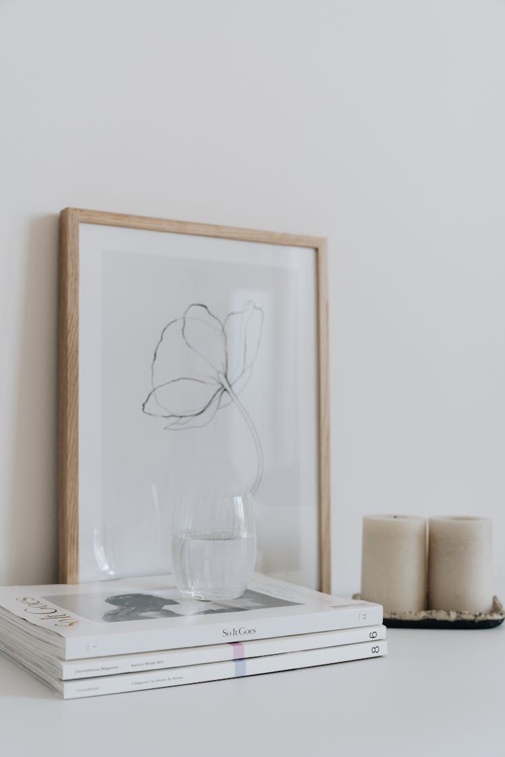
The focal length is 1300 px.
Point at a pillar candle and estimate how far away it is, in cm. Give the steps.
Position in the image: (394, 562)
Edges: (390, 515), (398, 611)
Size in pixels = √((398 - 390)² + (611 - 515)²) = 96 px
Actual size ≈ 10.1 cm
Distance = focal length × actual size / size in pixels = 1300 × 10.1 / 96 = 136.8 cm
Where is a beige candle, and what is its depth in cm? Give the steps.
Position in the image: (460, 564)
Edges: (458, 517), (461, 610)
Size in pixels = √((461 - 458)² + (610 - 517)²) = 93 px
Actual size ≈ 9.7 cm
Distance = focal length × actual size / size in pixels = 1300 × 9.7 / 93 = 135.6 cm
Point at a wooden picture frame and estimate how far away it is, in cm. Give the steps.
Position in the image: (85, 311)
Edges: (110, 574), (155, 220)
Size in pixels = √((155 - 110)² + (574 - 220)²) = 357 px
Actual size ≈ 37.1 cm
Distance = focal length × actual size / size in pixels = 1300 × 37.1 / 357 = 135.1 cm
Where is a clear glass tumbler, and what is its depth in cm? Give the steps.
Position in the image: (213, 545)
Edges: (211, 599), (216, 492)
Size in pixels = √((216 - 211)² + (599 - 492)²) = 107 px
Actual size ≈ 10.3 cm
Distance = focal length × actual size / size in pixels = 1300 × 10.3 / 107 = 125.1 cm
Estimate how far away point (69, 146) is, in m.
1.378
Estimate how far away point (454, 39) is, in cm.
164.3
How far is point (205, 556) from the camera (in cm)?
123.3
